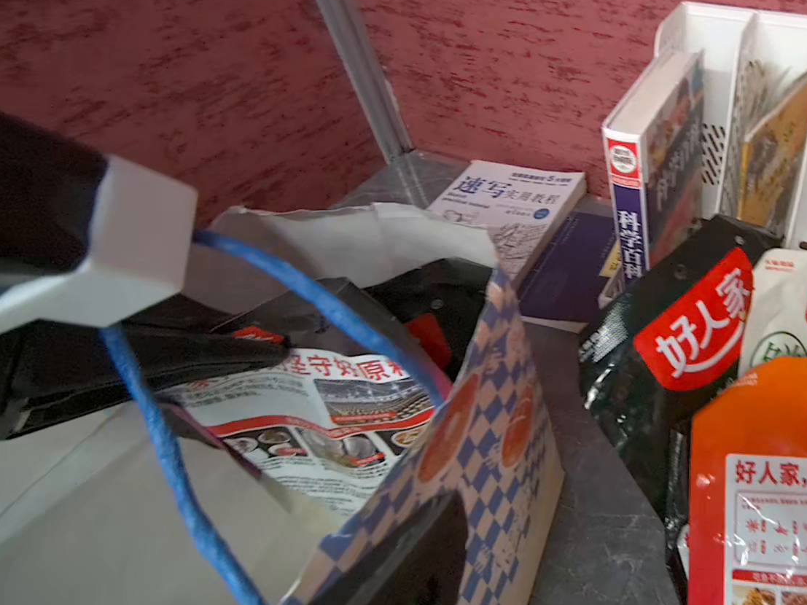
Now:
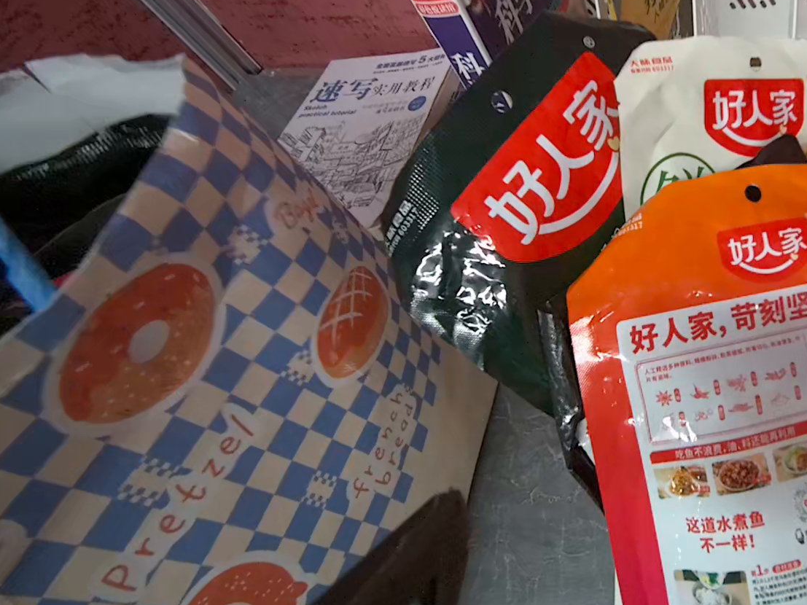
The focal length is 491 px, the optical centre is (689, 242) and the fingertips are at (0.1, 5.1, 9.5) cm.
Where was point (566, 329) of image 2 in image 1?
[688, 449]
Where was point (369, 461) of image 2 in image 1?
[505, 540]
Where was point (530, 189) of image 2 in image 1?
[686, 337]
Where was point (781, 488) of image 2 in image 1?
out of view
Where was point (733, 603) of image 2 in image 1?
out of view
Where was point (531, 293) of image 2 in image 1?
[666, 414]
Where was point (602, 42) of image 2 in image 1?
[747, 241]
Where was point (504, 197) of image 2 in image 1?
[668, 339]
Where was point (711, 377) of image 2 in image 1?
[791, 517]
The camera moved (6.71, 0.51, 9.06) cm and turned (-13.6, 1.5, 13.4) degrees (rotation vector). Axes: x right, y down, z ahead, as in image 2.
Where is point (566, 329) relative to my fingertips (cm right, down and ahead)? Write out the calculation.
Same point in image 1: (688, 449)
Lens distortion: small
Without the rotation = (688, 449) rotated by (13.6, -1.5, -13.4) degrees = (707, 319)
Parallax in x = 707 − 566 = 141 px
Pixels from centre = 707 − 689 = 18 px
Depth = (focal length × move right − pixels from centre × move ahead) ÷ parallax = (491 × 6.71 − 18 × 9.06) ÷ 141 = (3294.61 − 163.08) ÷ 141 = 3131.53 ÷ 141 = 22.2 cm
Right of the camera ≈ -5.6 cm
Down from the camera ≈ 3.7 cm
Offset = (right, down, depth) − fingertips = (-5.6, 3.7, 22.2) − (0.1, 5.1, 9.5) = (-5.7, -1.4, 12.7) cm
Between the fingers? no
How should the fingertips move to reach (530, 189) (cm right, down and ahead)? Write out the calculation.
Same point in image 1: (686, 337)
Lens distortion: small
Without the rotation = (686, 337) rotated by (13.6, -1.5, -13.4) degrees = (682, 220)
Parallax in x = 682 − 530 = 152 px
Pixels from centre = 682 − 689 = -7 px
Depth = (focal length × move right − pixels from centre × move ahead) ÷ parallax = (491 × 6.71 − (-7) × 9.06) ÷ 152 = (3294.61 − (-63.42)) ÷ 152 = 3358.03 ÷ 152 = 22.1 cm
Right of the camera ≈ -7.1 cm
Down from the camera ≈ -2.2 cm
Offset = (right, down, depth) − fingertips = (-7.1, -2.2, 22.1) − (0.1, 5.1, 9.5) = (-7.2, -7.3, 12.6) cm
Between the fingers? no
